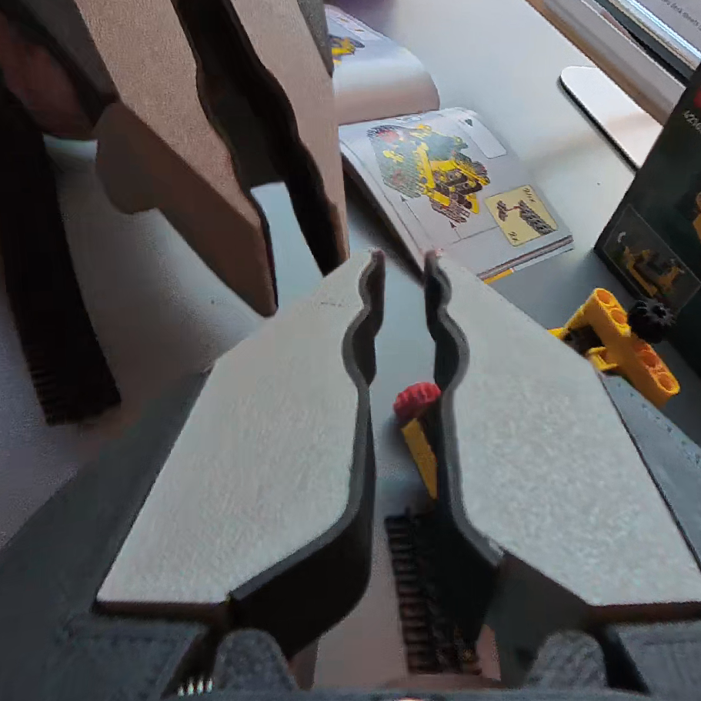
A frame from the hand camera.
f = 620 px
Work out how far the surface at [150, 313] is from the surface at [17, 551]. Report lengths in centimeters.
15.8 cm.

Determine whether the surface at [23, 144] is positioned at a distance of less than 60 cm from the camera. Answer yes or no.
Yes.

Report the depth difference of the surface at [492, 62] with respect to the surface at [150, 313]. Report lengths in centimeters.
19.6 cm.

From the camera's point of view, which is nearer: the surface at [206, 6] or the surface at [17, 551]?
The surface at [17, 551].

Let me check the distance from the surface at [23, 144] to the surface at [265, 39]. Report lengths in centimeters.
13.2 cm.

Estimate the real-world distance between the surface at [492, 62] and the surface at [206, 6]. Report lengths in centimeters.
30.1 cm.

Depth reading at the surface at [164, 169]? Report lengths in centimeters.
15.4 cm.

